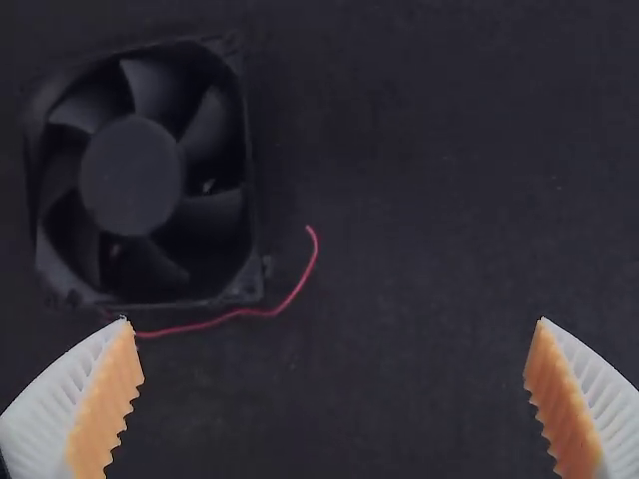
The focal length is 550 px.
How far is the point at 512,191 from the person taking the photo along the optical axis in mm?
214

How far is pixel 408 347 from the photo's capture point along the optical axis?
0.224m

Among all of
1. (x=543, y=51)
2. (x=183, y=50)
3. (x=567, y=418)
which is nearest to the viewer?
(x=567, y=418)

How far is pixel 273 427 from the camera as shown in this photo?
0.755 ft

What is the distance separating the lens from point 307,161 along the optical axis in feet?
0.704

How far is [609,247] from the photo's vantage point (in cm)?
21.7

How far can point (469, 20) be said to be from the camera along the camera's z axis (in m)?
0.205

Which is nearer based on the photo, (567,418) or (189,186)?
(567,418)

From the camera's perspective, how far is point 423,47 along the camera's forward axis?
207mm

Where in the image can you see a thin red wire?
(274, 312)

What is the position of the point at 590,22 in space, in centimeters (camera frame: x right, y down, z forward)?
(12.1, -10.5, 20.3)

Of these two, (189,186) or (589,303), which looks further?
(589,303)

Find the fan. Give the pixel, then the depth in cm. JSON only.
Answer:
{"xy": [141, 176], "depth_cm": 18.4}

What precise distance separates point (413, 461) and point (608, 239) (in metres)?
0.134

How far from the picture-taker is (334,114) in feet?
0.695

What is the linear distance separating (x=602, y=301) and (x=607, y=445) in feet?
0.501

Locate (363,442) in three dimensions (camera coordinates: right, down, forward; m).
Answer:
(0.016, 0.085, 0.231)

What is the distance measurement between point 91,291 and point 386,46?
0.151m

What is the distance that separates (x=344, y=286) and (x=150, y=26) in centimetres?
13.9
